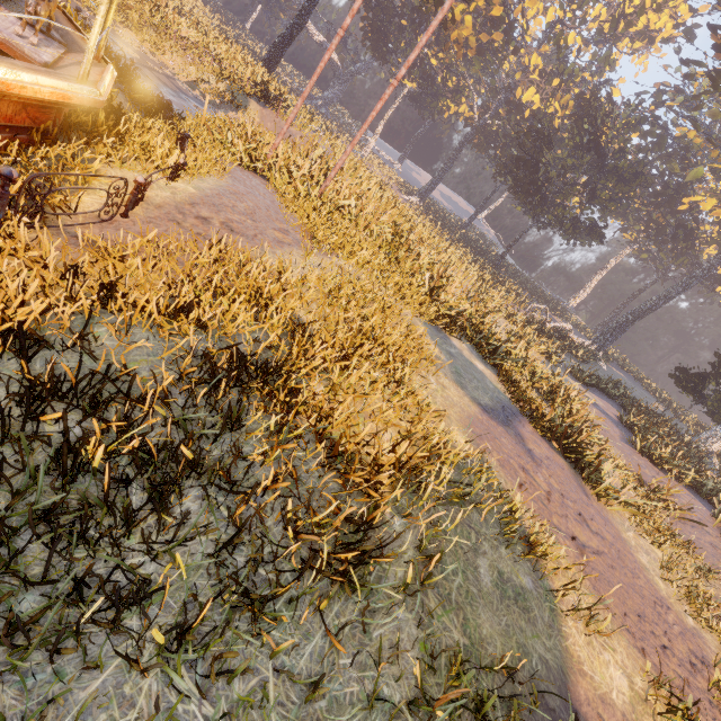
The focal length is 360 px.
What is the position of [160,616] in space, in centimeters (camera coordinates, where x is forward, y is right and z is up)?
(234, -130, -166)

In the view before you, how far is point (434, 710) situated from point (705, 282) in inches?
2227

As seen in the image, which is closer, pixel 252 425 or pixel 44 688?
pixel 44 688

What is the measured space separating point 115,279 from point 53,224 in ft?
6.46

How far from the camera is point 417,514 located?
393cm

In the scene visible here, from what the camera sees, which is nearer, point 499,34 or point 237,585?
point 237,585

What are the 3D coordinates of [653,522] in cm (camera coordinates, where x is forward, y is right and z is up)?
(1004, 817, -450)

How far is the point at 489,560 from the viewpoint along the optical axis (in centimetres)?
411

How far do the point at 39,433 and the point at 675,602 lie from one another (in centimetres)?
1068

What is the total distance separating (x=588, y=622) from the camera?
4418 millimetres

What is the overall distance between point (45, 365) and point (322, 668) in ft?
11.3

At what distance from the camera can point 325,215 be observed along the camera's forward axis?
405 inches

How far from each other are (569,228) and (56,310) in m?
41.4

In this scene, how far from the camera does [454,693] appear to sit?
2.34 m

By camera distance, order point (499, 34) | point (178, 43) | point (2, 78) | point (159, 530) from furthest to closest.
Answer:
point (499, 34) → point (178, 43) → point (2, 78) → point (159, 530)

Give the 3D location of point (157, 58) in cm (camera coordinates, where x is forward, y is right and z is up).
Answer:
(1836, -1036, 1540)

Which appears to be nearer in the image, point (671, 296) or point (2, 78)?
point (2, 78)

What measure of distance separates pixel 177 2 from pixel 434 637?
49.6m

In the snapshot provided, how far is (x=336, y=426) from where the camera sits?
4.14m

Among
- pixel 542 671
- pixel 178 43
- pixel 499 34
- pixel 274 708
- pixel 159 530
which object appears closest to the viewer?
pixel 274 708

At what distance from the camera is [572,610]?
4227 mm

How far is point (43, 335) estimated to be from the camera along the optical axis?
340 centimetres

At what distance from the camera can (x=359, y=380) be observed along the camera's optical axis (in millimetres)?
5191
